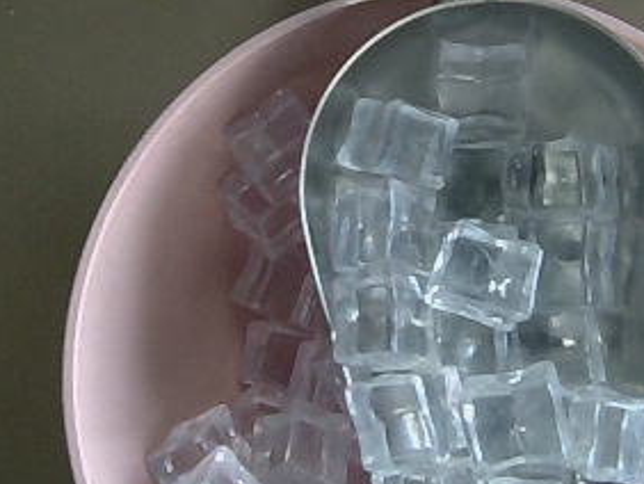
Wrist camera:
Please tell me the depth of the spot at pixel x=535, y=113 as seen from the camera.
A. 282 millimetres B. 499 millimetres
A
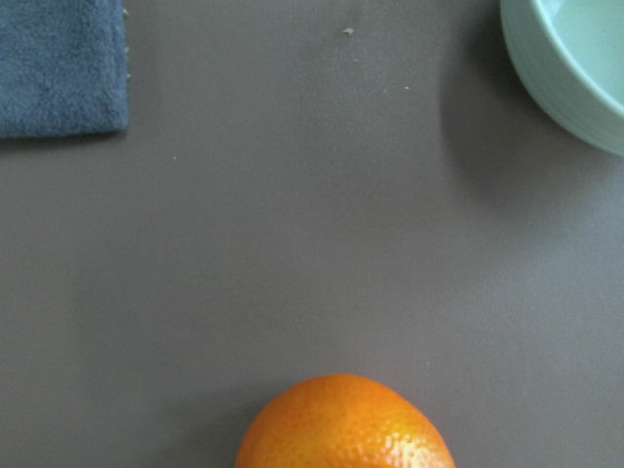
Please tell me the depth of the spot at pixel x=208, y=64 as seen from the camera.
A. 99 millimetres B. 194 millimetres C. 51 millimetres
B
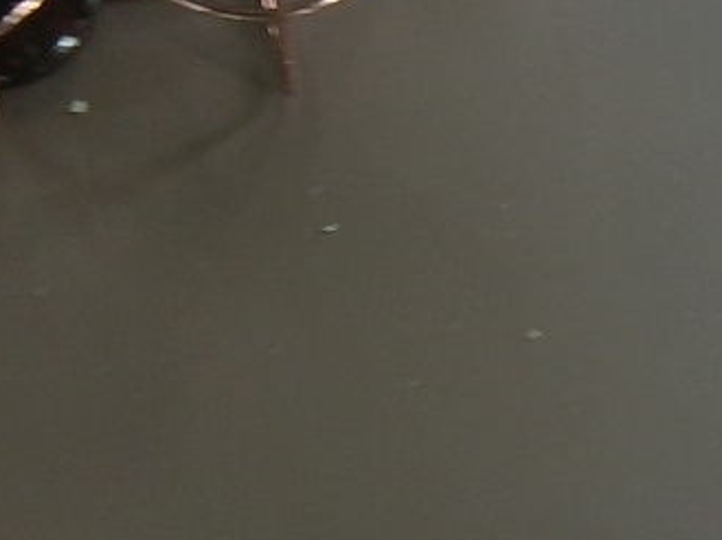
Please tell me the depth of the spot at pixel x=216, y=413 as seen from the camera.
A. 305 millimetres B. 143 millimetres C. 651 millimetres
A
